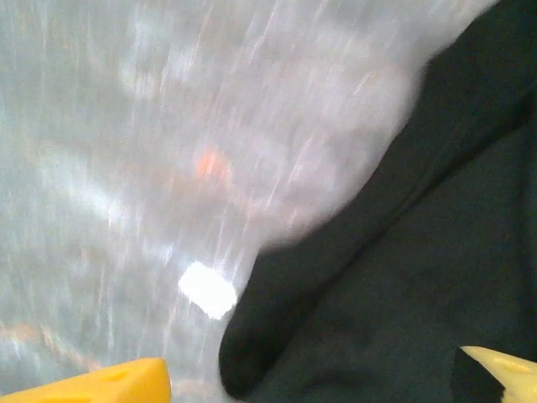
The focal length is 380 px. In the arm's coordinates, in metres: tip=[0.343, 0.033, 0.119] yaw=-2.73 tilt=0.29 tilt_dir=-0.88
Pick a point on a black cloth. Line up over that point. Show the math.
Black cloth: pixel (477, 240)
Going straight down, the gripper lands at: (328, 258)
Error right in the image ≈ 0.074 m
Error up in the image ≈ 0.010 m
Image right, in the arm's axes = (cos(yaw), sin(yaw)) = (cos(-2.73), sin(-2.73)) = (-0.916, -0.400)
Image up, in the arm's axes = (-sin(yaw), cos(yaw)) = (0.400, -0.916)
Move = error right * image right + error up * image up = 0.074 * (-0.916, -0.400) + 0.010 * (0.400, -0.916) = (-0.064, -0.039) m
Goal = tip + move = (0.343, 0.033) + (-0.064, -0.039) = (0.279, -0.006) m
Length of the move = sqrt((-0.064)^2 + (-0.039)^2) = 0.075 m
Lined up to begin with (within 0.02 m)? 0.075 >= 0.02, so no
